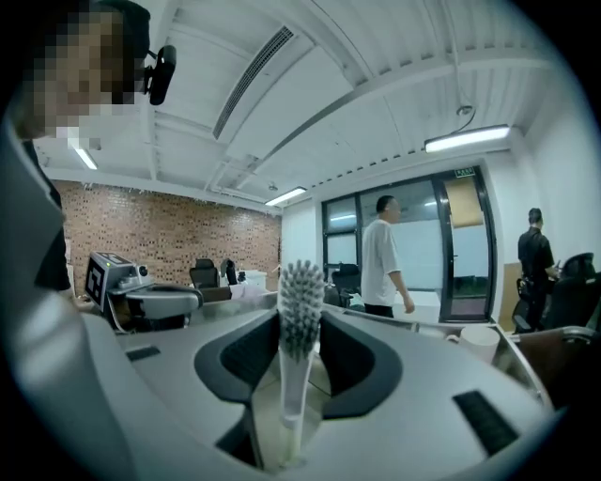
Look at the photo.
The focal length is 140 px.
By my estimate, pixel column 271, row 228 is 4.24 m from the camera.
Comparing how far pixel column 205, row 175 and pixel column 296, row 120 are from the camera, the farther is pixel column 205, row 175.
Comparing pixel column 312, row 123 with pixel column 357, row 222, the object at greater depth is pixel column 357, row 222.
The distance from the camera to pixel column 360, row 147 minus the distance to pixel column 372, row 114 comes out to 0.65 m.
In the real scene, pixel column 360, row 147 and pixel column 271, row 228 are separated by 3.14 m, point to point.
